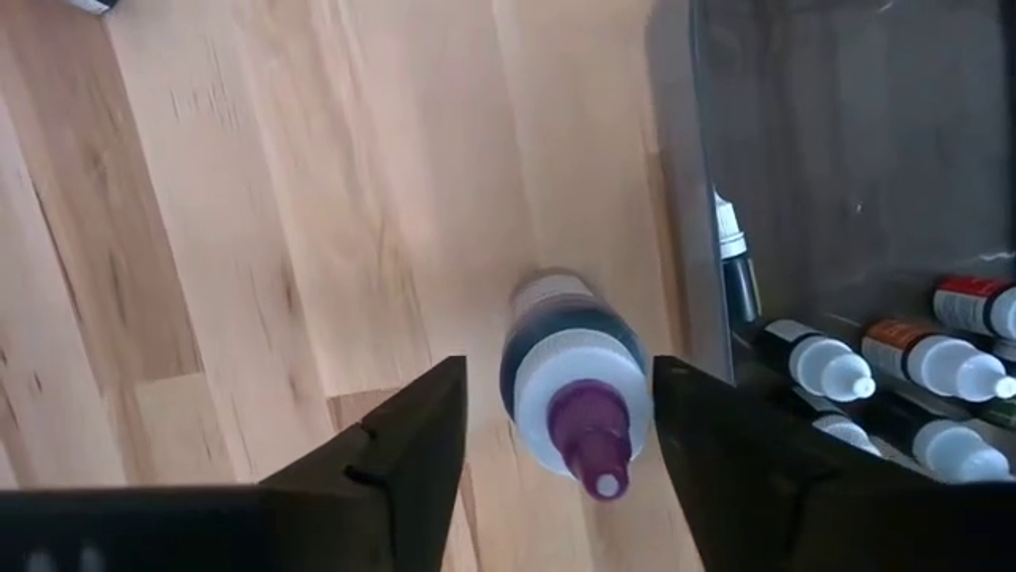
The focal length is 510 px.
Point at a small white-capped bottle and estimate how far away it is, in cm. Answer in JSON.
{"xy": [975, 301], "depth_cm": 16.5}
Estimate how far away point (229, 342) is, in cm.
19.3
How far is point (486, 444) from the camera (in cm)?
19.7
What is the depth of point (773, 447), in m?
0.07
